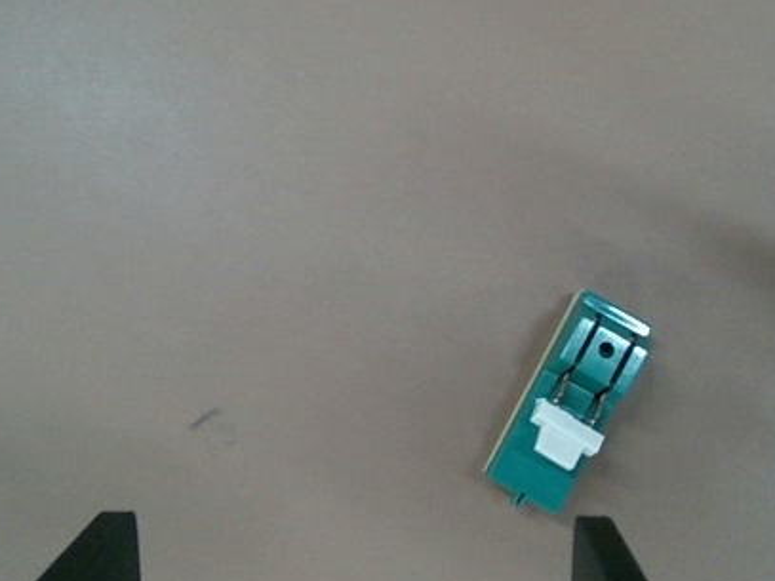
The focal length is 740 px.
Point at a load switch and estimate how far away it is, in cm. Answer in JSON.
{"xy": [572, 402], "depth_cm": 40.3}
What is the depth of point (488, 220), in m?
0.45
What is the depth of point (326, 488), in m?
0.43
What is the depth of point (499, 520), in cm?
42.6
